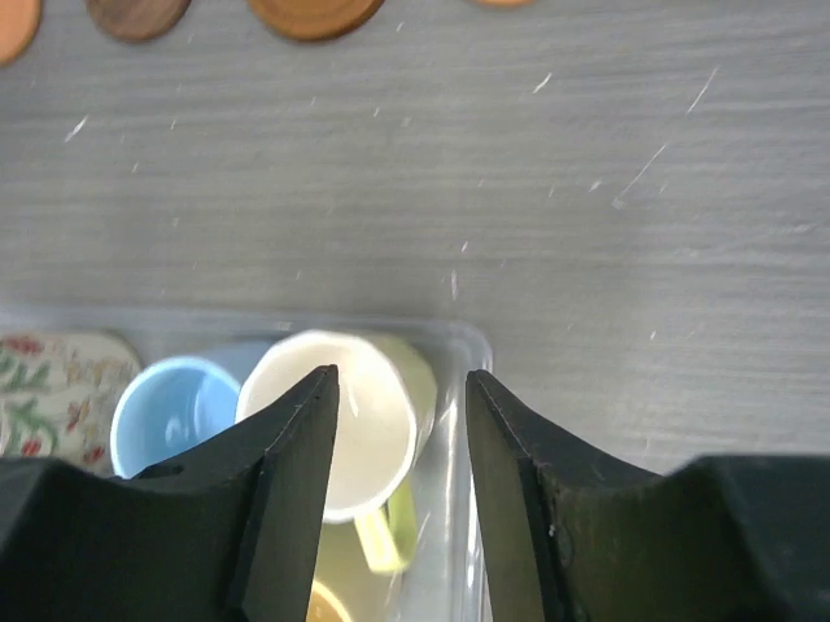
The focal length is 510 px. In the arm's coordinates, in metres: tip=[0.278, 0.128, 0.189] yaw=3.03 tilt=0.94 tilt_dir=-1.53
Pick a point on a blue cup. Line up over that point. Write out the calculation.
Blue cup: pixel (177, 404)
Spot straight below the gripper: (463, 358)
Gap right in the picture ≈ -0.179 m
Gap up in the picture ≈ -0.030 m
Picture right, in the arm's axes = (cos(yaw), sin(yaw)) = (cos(3.03), sin(3.03)) = (-0.994, 0.111)
Picture up, in the arm's axes = (-sin(yaw), cos(yaw)) = (-0.111, -0.994)
Move = gap right × picture right + gap up × picture up = -0.179 × (-0.994, 0.111) + (-0.030) × (-0.111, -0.994) = (0.181, 0.010) m
New position = tip + move = (0.278, 0.128) + (0.181, 0.010) = (0.459, 0.138) m
Length of the move = √(0.181² + 0.010²) = 0.181 m
Lined up already (within 0.02 m)? 0.181 ≥ 0.02, so no
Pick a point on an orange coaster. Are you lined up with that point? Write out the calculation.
Orange coaster: pixel (304, 20)
Spot straight below the gripper: (463, 358)
Gap right in the picture ≈ -0.102 m
Gap up in the picture ≈ 0.223 m
Picture right, in the arm's axes = (cos(yaw), sin(yaw)) = (cos(3.03), sin(3.03)) = (-0.994, 0.111)
Picture up, in the arm's axes = (-sin(yaw), cos(yaw)) = (-0.111, -0.994)
Move = gap right × picture right + gap up × picture up = -0.102 × (-0.994, 0.111) + 0.223 × (-0.111, -0.994) = (0.077, -0.233) m
New position = tip + move = (0.278, 0.128) + (0.077, -0.233) = (0.355, -0.105) m
Length of the move = √(0.077² + (-0.233)²) = 0.245 m
Lined up (within 0.02 m)? 0.245 ≥ 0.02, so no
